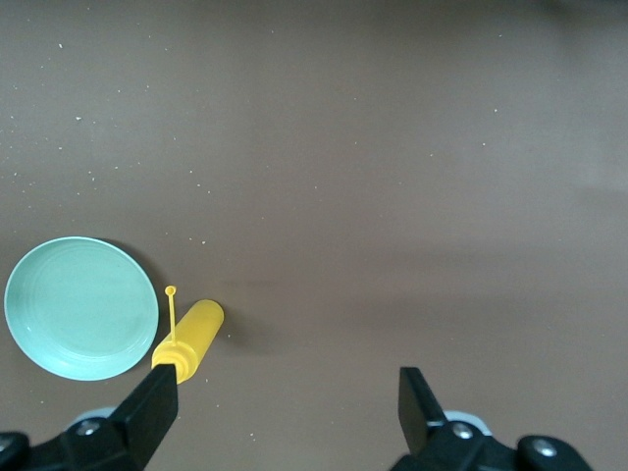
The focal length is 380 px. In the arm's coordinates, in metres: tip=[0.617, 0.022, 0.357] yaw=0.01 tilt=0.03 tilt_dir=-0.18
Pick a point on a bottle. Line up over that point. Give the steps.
Bottle: at (189, 339)
Going straight down, the gripper lands at: (299, 249)
Offset right in the picture ≈ -0.116 m
Offset up in the picture ≈ -0.076 m
Picture right, in the arm's axes = (cos(yaw), sin(yaw)) = (cos(0.01), sin(0.01)) = (1.000, 0.010)
Picture up, in the arm's axes = (-sin(yaw), cos(yaw)) = (-0.010, 1.000)
Move = offset right × picture right + offset up × picture up = -0.116 × (1.000, 0.010) + (-0.076) × (-0.010, 1.000) = (-0.115, -0.077) m
Target = tip + move = (0.617, 0.022) + (-0.115, -0.077) = (0.502, -0.055) m
Length of the move = √((-0.115)² + (-0.077)²) = 0.138 m
Lined up already (within 0.02 m)? 0.138 ≥ 0.02, so no
